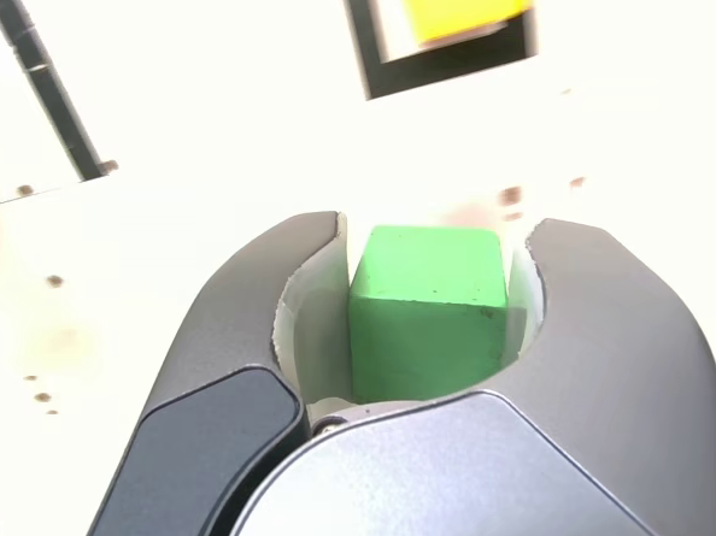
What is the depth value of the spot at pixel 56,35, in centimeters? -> Around 25.8 cm
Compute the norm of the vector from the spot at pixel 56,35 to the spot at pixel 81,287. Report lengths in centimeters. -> Around 16.6 cm
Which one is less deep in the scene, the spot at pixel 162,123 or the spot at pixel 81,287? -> The spot at pixel 162,123
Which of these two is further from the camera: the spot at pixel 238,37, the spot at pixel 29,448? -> The spot at pixel 29,448
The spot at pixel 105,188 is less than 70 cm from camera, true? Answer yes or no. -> Yes
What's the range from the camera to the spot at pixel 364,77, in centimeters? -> Around 26.6 cm
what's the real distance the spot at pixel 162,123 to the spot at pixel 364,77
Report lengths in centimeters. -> Around 12.5 cm
